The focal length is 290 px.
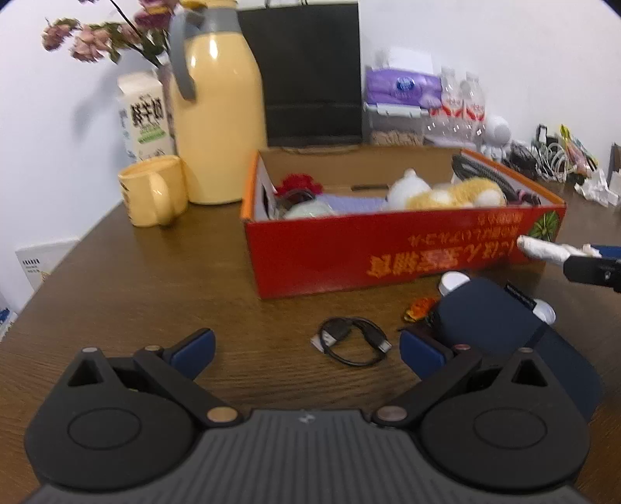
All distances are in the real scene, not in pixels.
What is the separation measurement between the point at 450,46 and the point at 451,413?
73.1cm

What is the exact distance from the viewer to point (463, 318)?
0.534 feet

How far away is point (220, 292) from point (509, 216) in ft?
0.86

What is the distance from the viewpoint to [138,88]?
0.36 meters

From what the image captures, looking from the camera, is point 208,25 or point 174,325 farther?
point 208,25

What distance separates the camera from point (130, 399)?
0.189ft

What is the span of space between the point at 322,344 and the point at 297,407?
0.152 feet

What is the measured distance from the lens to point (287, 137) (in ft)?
1.62

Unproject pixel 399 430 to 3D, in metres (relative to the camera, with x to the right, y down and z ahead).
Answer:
(0.020, 0.039, 0.054)

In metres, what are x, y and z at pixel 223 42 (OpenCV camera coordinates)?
(-0.113, -0.289, 0.296)

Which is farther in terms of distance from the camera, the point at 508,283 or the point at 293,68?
the point at 293,68

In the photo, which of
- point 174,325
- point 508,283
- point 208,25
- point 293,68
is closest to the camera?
point 508,283

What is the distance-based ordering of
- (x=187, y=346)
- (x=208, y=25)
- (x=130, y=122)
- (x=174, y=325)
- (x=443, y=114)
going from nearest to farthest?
(x=187, y=346)
(x=174, y=325)
(x=208, y=25)
(x=130, y=122)
(x=443, y=114)

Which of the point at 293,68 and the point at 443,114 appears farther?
the point at 443,114

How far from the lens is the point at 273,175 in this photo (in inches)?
15.54

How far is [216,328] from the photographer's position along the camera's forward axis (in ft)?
0.67

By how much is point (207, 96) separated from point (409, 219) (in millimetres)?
297

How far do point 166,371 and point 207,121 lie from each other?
0.35 metres

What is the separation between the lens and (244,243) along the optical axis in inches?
12.05

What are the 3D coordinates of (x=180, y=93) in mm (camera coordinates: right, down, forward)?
(-162, -210, 298)

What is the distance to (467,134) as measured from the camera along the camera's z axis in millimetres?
549

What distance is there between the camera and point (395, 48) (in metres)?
0.45

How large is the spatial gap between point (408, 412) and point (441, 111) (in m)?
0.64
